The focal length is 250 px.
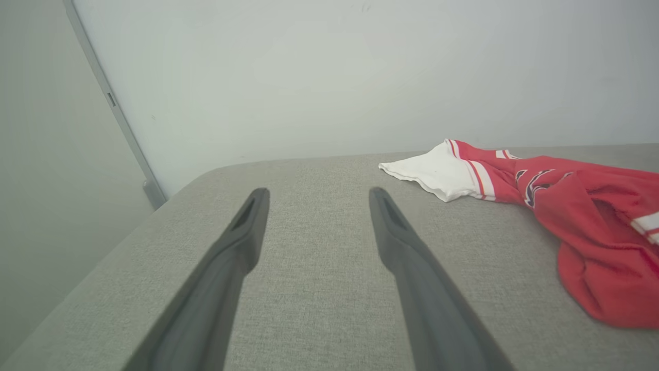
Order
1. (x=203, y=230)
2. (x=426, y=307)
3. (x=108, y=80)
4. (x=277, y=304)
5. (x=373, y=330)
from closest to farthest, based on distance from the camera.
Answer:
(x=426, y=307) < (x=373, y=330) < (x=277, y=304) < (x=203, y=230) < (x=108, y=80)

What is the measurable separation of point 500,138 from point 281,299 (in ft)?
2.158

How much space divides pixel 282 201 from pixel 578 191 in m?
0.327

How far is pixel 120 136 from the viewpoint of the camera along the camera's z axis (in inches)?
28.58

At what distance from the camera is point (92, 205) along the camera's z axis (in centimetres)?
64.6

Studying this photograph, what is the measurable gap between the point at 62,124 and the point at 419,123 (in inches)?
34.29

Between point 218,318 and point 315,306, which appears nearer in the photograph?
point 218,318

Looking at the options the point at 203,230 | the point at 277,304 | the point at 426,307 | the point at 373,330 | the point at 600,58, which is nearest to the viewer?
the point at 426,307

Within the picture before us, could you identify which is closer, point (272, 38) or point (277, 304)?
point (277, 304)

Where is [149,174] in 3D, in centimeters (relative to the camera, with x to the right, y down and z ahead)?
(-59.0, -1.2, 82.5)

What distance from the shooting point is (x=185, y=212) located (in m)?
0.394

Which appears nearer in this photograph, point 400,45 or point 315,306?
point 315,306

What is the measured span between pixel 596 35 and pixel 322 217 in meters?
0.697

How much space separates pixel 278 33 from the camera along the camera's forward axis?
577 mm

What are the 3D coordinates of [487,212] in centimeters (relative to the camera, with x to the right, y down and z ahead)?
(18.7, 4.0, 28.8)

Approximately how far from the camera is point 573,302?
18.9cm

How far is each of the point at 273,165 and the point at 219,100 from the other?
31.1 cm

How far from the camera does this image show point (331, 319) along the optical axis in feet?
0.685

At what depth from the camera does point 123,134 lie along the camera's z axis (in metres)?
0.734

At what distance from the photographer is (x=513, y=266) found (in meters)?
0.223

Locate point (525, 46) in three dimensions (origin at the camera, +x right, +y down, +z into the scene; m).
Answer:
(0.430, -0.285, 0.520)

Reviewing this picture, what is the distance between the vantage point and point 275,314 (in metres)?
0.219

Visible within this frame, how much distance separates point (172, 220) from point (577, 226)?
0.482m
